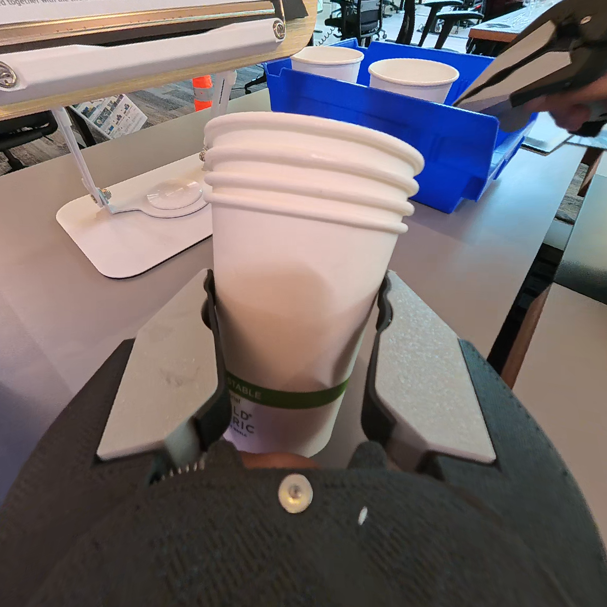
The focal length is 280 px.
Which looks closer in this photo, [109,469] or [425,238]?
[109,469]

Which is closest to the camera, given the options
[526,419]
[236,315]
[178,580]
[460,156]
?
[178,580]

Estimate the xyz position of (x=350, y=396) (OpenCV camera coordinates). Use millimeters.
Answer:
(31, 62, 194)

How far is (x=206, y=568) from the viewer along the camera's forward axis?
1.68 inches

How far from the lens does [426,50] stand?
391 mm

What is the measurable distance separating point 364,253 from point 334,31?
472.2 centimetres

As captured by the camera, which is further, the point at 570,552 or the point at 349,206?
the point at 349,206

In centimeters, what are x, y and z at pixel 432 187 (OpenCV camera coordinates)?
(14.1, -12.9, 31.1)

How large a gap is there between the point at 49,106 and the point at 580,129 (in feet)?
1.50

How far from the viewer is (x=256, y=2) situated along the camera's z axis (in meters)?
0.22

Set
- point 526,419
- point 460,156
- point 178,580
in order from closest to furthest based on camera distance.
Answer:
1. point 178,580
2. point 526,419
3. point 460,156

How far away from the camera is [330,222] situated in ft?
0.29

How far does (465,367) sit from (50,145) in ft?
10.16

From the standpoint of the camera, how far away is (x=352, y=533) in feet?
0.15

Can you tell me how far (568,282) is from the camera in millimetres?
260

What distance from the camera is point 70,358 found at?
0.680 ft

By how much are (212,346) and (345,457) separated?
0.417ft

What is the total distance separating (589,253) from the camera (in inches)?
11.19

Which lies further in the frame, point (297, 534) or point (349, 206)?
point (349, 206)

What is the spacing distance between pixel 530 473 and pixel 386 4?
602.4 cm

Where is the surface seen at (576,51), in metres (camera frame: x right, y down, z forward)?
(0.215, -0.200, 0.222)

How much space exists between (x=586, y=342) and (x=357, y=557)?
10.76 inches

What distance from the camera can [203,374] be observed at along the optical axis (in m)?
0.08
